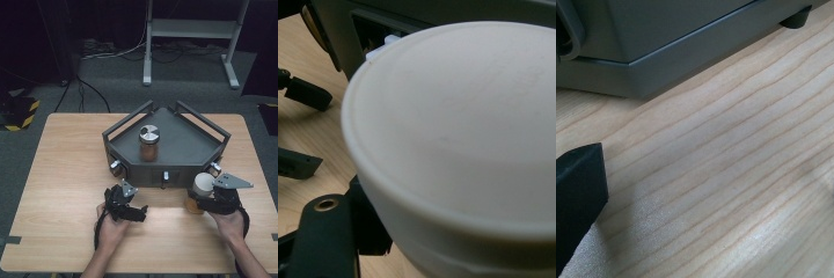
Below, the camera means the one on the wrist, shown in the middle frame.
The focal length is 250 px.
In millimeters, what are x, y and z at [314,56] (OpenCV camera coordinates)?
(-133, -110, 356)

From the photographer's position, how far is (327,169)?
0.632 feet

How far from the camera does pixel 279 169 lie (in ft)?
0.569

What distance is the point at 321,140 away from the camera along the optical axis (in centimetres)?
22.1

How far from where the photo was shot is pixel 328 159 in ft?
0.662

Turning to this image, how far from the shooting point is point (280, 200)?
17.7cm

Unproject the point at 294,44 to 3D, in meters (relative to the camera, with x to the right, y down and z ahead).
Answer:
(-0.172, -0.135, 0.389)

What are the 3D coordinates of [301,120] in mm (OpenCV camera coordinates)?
(-103, -16, 248)

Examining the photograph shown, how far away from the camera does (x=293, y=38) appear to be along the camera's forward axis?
405mm

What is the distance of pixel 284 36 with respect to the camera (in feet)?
1.369

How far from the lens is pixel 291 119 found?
0.252 metres

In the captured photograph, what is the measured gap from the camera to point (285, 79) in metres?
0.238
